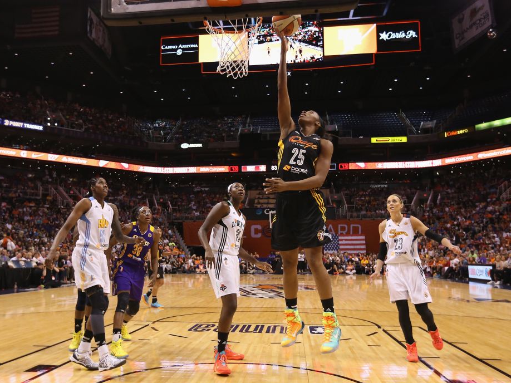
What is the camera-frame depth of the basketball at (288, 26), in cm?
478.5
